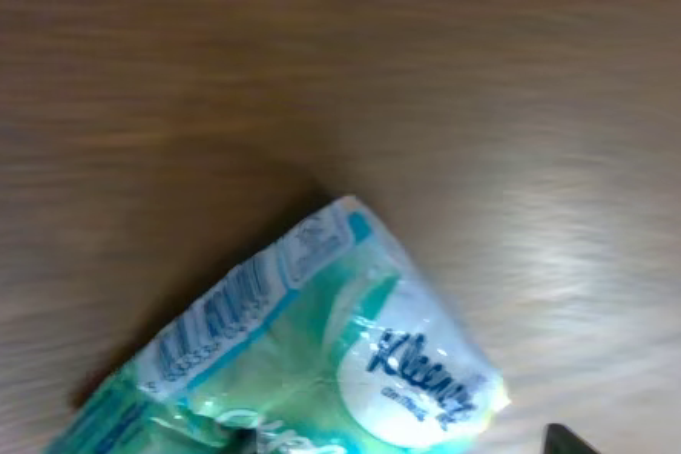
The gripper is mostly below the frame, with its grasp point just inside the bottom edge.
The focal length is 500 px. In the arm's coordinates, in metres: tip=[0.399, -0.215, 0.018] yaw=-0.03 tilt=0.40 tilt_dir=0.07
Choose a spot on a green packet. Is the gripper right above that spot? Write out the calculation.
Green packet: pixel (318, 355)
Where the gripper would land: (401, 453)
Offset right in the picture ~ -0.014 m
Offset up in the picture ~ 0.023 m
Picture right, in the arm's axes = (cos(yaw), sin(yaw)) = (cos(-0.03), sin(-0.03)) = (1.000, -0.030)
Picture up, in the arm's axes = (-sin(yaw), cos(yaw)) = (0.030, 1.000)
Move = offset right * picture right + offset up * picture up = -0.014 * (1.000, -0.030) + 0.023 * (0.030, 1.000) = (-0.013, 0.023) m
New position = tip + move = (0.399, -0.215) + (-0.013, 0.023) = (0.386, -0.192) m
Distance to move = sqrt((-0.013)**2 + 0.023**2) = 0.026 m
Lined up (within 0.02 m)? 0.026 >= 0.02, so no
